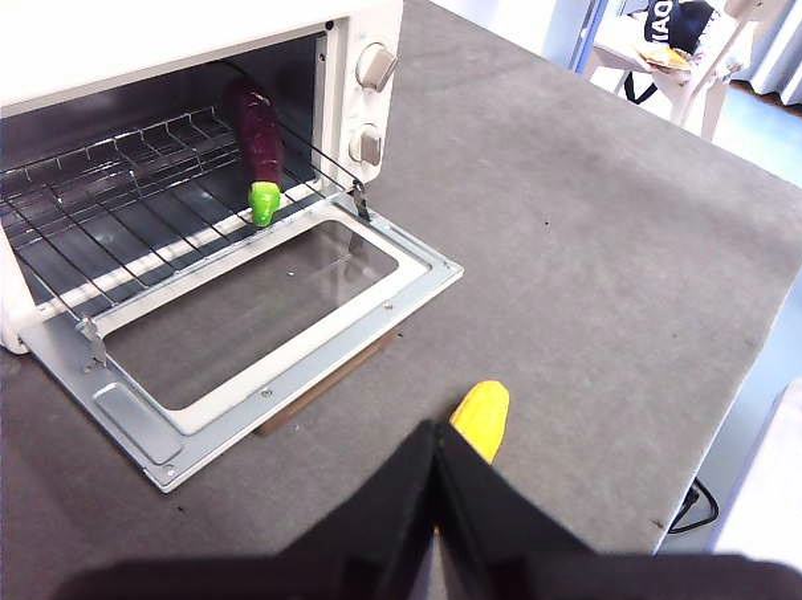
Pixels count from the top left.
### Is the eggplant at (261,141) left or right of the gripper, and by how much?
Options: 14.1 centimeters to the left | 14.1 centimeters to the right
14.1 centimeters to the left

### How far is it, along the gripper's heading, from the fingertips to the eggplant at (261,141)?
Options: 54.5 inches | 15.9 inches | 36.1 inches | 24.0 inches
15.9 inches

